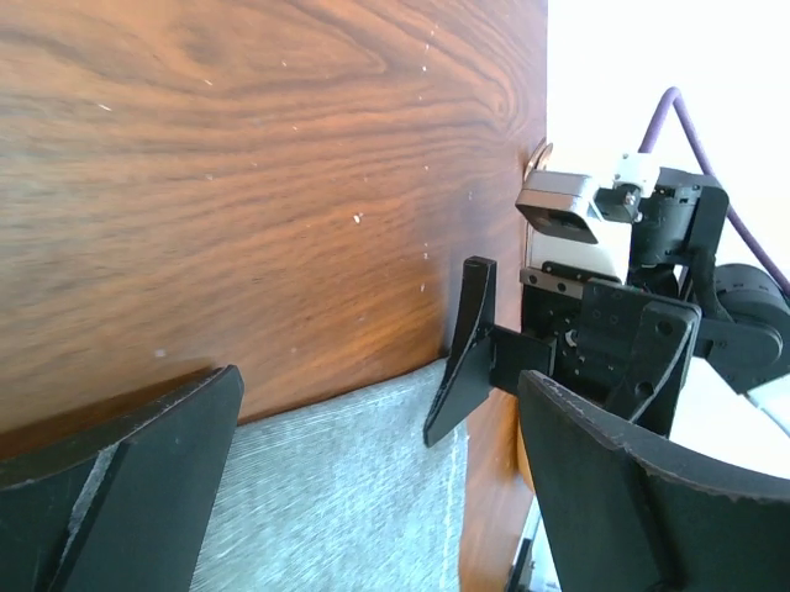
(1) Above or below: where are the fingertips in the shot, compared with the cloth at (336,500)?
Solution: In the shot, the fingertips are above the cloth at (336,500).
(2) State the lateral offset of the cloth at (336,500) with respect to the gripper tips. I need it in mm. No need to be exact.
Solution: Seen from the wrist camera, the cloth is offset from the fingertips by 21 mm left.
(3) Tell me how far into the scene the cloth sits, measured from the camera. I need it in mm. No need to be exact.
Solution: The camera is separated from the cloth by 208 mm.
